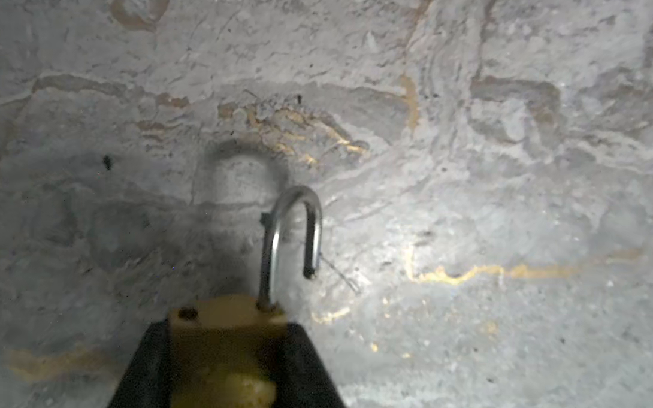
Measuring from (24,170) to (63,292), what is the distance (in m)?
0.032

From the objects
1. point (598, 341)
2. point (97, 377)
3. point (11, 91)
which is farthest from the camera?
point (598, 341)

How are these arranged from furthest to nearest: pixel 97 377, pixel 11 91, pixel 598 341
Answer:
pixel 598 341 > pixel 97 377 > pixel 11 91

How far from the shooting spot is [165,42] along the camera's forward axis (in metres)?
0.092

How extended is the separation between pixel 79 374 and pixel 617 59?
169 mm

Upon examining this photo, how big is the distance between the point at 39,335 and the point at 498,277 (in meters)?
0.128

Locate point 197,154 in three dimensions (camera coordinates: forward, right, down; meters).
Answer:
(0.101, -0.034, -0.012)

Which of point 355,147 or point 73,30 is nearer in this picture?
point 73,30

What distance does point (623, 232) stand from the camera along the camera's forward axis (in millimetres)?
142

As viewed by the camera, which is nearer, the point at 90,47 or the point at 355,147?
the point at 90,47

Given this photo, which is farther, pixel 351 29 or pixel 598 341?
pixel 598 341

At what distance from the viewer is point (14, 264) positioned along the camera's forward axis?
94 millimetres

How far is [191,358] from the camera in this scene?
8.4 centimetres

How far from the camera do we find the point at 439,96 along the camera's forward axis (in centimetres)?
11.7

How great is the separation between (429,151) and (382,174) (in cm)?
1.4

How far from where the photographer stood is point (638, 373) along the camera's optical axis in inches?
6.04

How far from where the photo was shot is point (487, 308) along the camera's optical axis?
0.444 ft

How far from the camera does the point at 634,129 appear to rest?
5.33 inches

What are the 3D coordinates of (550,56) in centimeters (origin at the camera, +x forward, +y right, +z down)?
(12.3, 6.0, -3.9)

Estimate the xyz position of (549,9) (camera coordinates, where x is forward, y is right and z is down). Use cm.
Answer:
(12.0, 5.9, -5.1)

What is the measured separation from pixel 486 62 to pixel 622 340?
87mm

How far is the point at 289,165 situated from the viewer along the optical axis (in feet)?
0.358

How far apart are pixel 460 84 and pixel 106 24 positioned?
0.096 m
